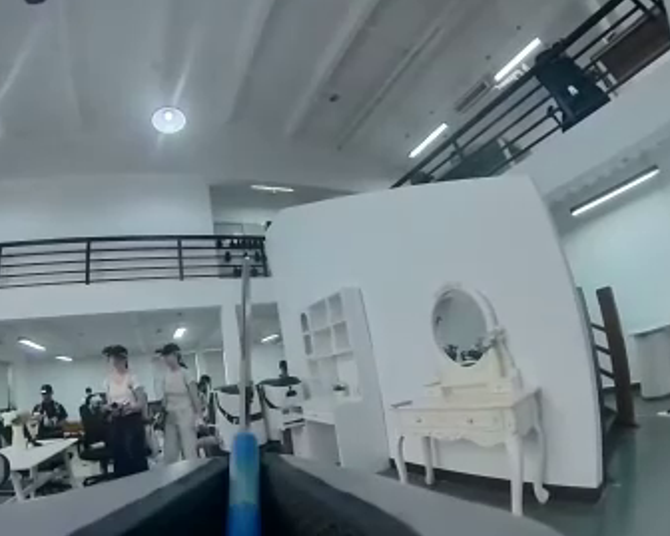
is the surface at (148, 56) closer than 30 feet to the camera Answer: yes
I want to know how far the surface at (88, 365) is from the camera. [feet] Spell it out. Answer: nineteen feet
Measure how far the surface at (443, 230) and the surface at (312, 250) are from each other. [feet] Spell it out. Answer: six feet
